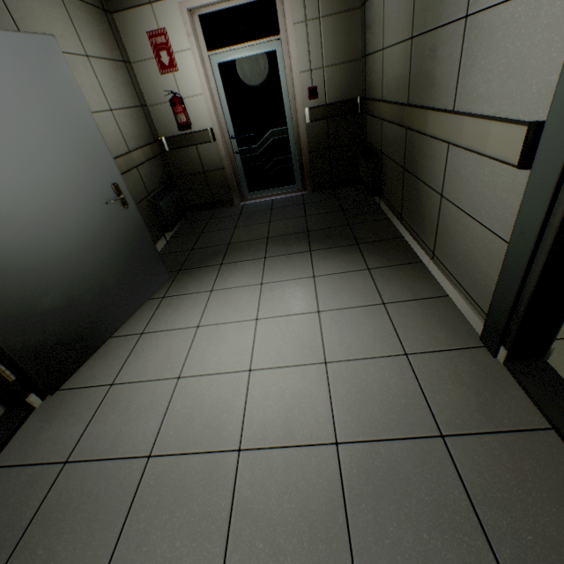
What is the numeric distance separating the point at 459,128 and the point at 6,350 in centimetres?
301

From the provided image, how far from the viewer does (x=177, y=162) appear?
4453mm

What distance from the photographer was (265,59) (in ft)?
12.6

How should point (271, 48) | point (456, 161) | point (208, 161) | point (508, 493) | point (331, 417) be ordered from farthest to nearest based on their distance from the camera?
point (208, 161) > point (271, 48) > point (456, 161) > point (331, 417) > point (508, 493)

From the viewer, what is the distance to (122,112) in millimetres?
3410

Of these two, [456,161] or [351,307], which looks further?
[351,307]

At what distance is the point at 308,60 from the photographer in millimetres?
3691

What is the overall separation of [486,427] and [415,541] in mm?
612

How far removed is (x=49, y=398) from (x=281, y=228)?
2.79 metres

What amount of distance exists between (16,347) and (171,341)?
919 mm

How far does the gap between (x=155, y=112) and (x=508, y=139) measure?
4.38 metres

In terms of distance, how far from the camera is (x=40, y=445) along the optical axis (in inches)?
66.6

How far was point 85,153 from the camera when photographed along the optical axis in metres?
2.15

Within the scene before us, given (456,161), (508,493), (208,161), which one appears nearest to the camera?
(508,493)

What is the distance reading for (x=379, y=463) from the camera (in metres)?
1.30

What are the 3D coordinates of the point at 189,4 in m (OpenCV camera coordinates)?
(-1.11, -3.35, 3.40)

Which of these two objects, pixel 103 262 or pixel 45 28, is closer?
pixel 103 262

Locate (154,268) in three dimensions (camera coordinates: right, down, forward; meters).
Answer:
(-1.28, -0.14, 2.83)

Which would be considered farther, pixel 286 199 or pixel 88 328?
pixel 286 199

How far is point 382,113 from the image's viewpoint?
299 cm

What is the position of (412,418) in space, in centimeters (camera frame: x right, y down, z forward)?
(67, 69, 144)

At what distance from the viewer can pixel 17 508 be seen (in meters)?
1.42

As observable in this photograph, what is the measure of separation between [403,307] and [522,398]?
33.1 inches
